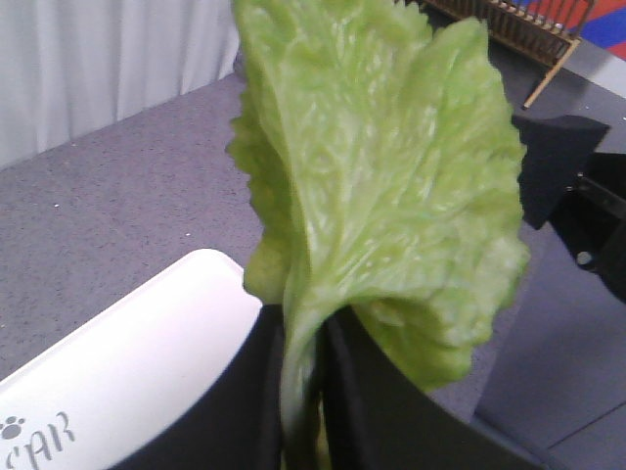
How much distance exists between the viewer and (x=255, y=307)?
0.57 meters

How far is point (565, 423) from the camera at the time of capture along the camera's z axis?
4.158 ft

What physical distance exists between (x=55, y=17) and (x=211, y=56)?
1.053 feet

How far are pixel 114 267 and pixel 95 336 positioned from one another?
9.4 cm

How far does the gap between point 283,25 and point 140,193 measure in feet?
1.99

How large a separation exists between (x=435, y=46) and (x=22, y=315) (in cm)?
52.2

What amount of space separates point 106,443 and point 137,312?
0.13 meters

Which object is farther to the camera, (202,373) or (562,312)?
(562,312)

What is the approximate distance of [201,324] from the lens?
539 mm

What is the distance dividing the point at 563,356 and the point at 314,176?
122.5 cm

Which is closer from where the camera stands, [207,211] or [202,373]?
[202,373]

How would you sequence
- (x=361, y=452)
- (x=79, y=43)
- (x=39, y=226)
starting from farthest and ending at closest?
(x=79, y=43)
(x=39, y=226)
(x=361, y=452)

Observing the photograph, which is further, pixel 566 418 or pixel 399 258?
pixel 566 418

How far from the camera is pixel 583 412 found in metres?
1.21

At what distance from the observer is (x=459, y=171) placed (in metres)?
0.11

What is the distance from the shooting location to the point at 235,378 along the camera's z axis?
0.08 m

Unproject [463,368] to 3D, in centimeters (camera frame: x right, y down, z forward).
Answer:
(3.5, 3.3, 10.4)

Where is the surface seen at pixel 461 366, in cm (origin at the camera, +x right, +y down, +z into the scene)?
(3.5, 3.3, 10.4)

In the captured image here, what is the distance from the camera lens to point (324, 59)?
0.321 ft

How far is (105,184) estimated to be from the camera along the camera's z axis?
661mm

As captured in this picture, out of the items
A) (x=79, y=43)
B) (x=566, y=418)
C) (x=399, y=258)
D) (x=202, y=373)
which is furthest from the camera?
(x=566, y=418)

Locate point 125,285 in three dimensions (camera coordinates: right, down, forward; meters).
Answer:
(-0.198, 0.083, 0.555)

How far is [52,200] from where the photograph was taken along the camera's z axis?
620 mm
